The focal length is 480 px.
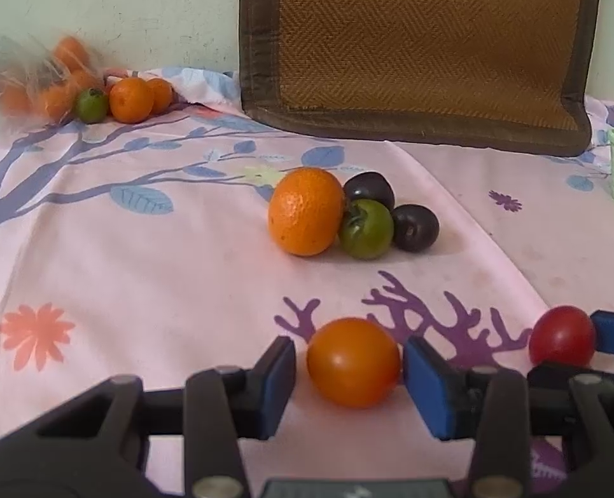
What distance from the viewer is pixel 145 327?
176 millimetres

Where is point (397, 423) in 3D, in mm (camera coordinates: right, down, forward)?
(30, 60, 153)

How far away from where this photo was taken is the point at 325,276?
8.50 inches

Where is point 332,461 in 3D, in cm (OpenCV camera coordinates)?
(0.7, 6.7, 13.9)

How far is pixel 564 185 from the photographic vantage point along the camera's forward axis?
348 mm

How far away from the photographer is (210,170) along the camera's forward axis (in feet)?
0.96

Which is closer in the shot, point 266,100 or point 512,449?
point 512,449

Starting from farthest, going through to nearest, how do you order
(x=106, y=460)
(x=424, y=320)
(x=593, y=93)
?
(x=593, y=93) > (x=424, y=320) > (x=106, y=460)

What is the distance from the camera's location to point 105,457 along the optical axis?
2.60 inches

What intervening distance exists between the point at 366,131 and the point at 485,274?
0.20 metres

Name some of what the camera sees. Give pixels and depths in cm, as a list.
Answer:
- green tomato (366, 228): 21.7 cm
- orange tomato (353, 361): 14.2 cm
- mandarin (307, 211): 20.7 cm
- red tomato (562, 336): 16.0 cm

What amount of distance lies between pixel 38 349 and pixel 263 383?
3.98 inches

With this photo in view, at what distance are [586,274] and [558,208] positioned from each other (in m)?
0.08

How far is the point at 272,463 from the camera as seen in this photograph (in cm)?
13.6

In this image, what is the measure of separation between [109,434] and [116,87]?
0.34 meters

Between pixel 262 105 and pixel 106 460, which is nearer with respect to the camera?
pixel 106 460

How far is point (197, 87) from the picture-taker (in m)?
0.40

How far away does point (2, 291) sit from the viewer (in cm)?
17.6
